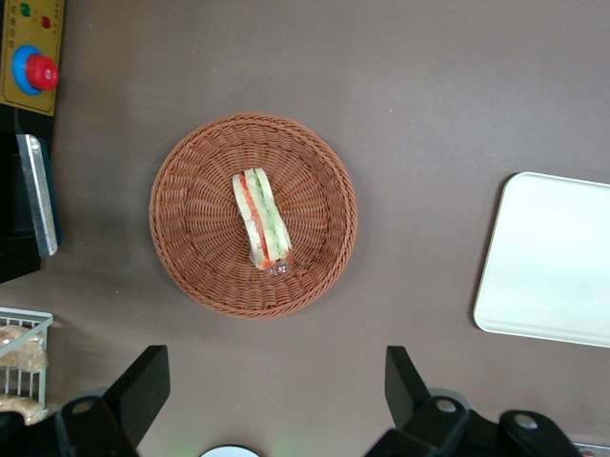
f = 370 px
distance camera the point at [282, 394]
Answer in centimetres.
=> The depth is 63.2 cm.
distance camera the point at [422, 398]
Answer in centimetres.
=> The depth is 11.2 cm.
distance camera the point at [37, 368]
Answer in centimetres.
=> The depth is 57.1 cm.
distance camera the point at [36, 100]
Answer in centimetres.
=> The depth is 49.7 cm.
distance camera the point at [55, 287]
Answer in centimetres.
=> The depth is 59.2 cm.
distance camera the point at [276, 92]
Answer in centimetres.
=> The depth is 54.6 cm.
